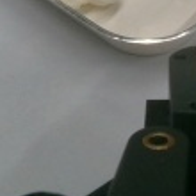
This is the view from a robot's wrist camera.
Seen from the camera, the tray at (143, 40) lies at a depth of 14.3 centimeters.
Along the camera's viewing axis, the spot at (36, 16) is 17.8 centimeters out.
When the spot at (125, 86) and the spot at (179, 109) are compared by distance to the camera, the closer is the spot at (179, 109).
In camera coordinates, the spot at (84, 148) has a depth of 14.5 centimeters.
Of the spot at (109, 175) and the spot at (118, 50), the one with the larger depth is the spot at (118, 50).
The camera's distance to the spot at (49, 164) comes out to 14.4 centimeters.
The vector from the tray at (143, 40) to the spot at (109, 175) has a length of 5.0 centimeters.
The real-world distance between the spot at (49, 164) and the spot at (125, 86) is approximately 4.1 centimeters.
